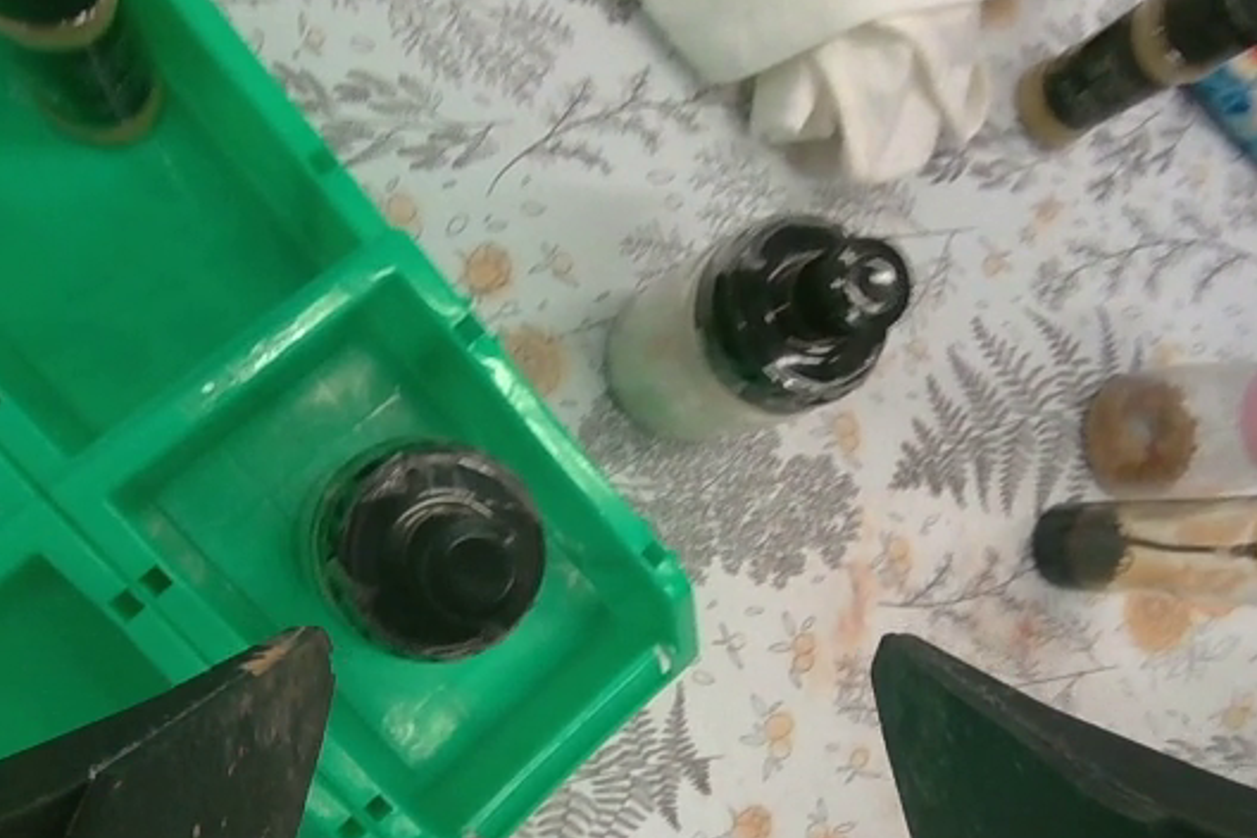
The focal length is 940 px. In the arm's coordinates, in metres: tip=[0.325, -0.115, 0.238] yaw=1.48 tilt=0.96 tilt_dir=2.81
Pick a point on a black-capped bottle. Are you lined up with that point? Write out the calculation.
Black-capped bottle: pixel (767, 329)
Where the gripper would land, going straight down: (484, 623)
Gap right in the picture ≈ 0.081 m
Gap up in the picture ≈ 0.083 m
Picture right, in the arm's axes = (cos(yaw), sin(yaw)) = (cos(1.48), sin(1.48)) = (0.091, 0.996)
Picture up, in the arm's axes = (-sin(yaw), cos(yaw)) = (-0.996, 0.091)
Move = gap right · picture right + gap up · picture up = 0.081 · (0.091, 0.996) + 0.083 · (-0.996, 0.091) = (-0.075, 0.088) m
New position = tip + move = (0.325, -0.115) + (-0.075, 0.088) = (0.250, -0.027) m
Length of the move = √((-0.075)² + 0.088²) = 0.116 m
Lined up (within 0.02 m)? 0.116 ≥ 0.02, so no
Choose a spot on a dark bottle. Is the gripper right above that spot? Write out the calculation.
Dark bottle: pixel (424, 529)
Where the gripper would land, going straight down: (484, 623)
Gap right in the picture ≈ -0.016 m
Gap up in the picture ≈ 0.023 m
Picture right, in the arm's axes = (cos(yaw), sin(yaw)) = (cos(1.48), sin(1.48)) = (0.091, 0.996)
Picture up, in the arm's axes = (-sin(yaw), cos(yaw)) = (-0.996, 0.091)
Move = gap right · picture right + gap up · picture up = -0.016 · (0.091, 0.996) + 0.023 · (-0.996, 0.091) = (-0.024, -0.014) m
New position = tip + move = (0.325, -0.115) + (-0.024, -0.014) = (0.301, -0.129) m
Length of the move = √((-0.024)² + (-0.014)²) = 0.028 m
Lined up (within 0.02 m)? 0.028 ≥ 0.02, so no
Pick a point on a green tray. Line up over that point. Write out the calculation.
Green tray: pixel (134, 346)
Where the gripper would land, going straight down: (484, 623)
Gap right in the picture ≈ -0.101 m
Gap up in the picture ≈ 0.090 m
Picture right, in the arm's axes = (cos(yaw), sin(yaw)) = (cos(1.48), sin(1.48)) = (0.091, 0.996)
Picture up, in the arm's axes = (-sin(yaw), cos(yaw)) = (-0.996, 0.091)
Move = gap right · picture right + gap up · picture up = -0.101 · (0.091, 0.996) + 0.090 · (-0.996, 0.091) = (-0.099, -0.092) m
New position = tip + move = (0.325, -0.115) + (-0.099, -0.092) = (0.226, -0.207) m
Length of the move = √((-0.099)² + (-0.092)²) = 0.135 m
Lined up to begin with (within 0.02 m)? 0.135 ≥ 0.02, so no
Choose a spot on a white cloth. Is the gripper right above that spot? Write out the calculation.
White cloth: pixel (858, 48)
Where the gripper would land, going straight down: (484, 623)
Gap right in the picture ≈ 0.148 m
Gap up in the picture ≈ 0.208 m
Picture right, in the arm's axes = (cos(yaw), sin(yaw)) = (cos(1.48), sin(1.48)) = (0.091, 0.996)
Picture up, in the arm's axes = (-sin(yaw), cos(yaw)) = (-0.996, 0.091)
Move = gap right · picture right + gap up · picture up = 0.148 · (0.091, 0.996) + 0.208 · (-0.996, 0.091) = (-0.194, 0.166) m
New position = tip + move = (0.325, -0.115) + (-0.194, 0.166) = (0.131, 0.051) m
Length of the move = √((-0.194)² + 0.166²) = 0.255 m
Lined up (within 0.02 m)? 0.255 ≥ 0.02, so no
